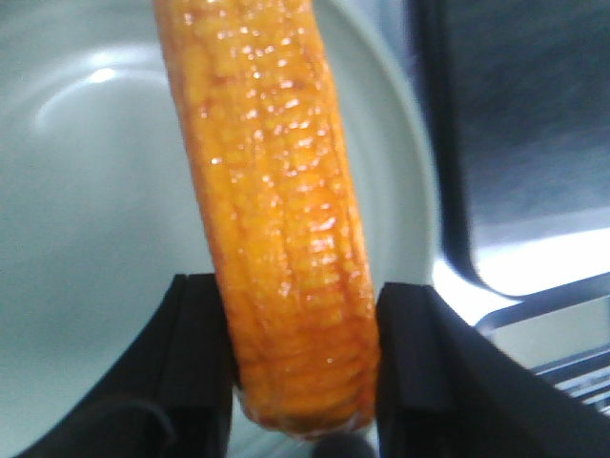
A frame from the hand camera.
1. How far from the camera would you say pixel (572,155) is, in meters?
About 0.158 m from the camera.
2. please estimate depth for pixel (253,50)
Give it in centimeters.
Its depth is about 8.6 cm.
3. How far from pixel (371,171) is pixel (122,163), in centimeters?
Roughly 8.6 cm.
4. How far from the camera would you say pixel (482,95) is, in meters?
Somewhere near 0.151 m.
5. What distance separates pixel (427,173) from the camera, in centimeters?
I'd say 15.5 cm.
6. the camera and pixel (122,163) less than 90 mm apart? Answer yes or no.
No.
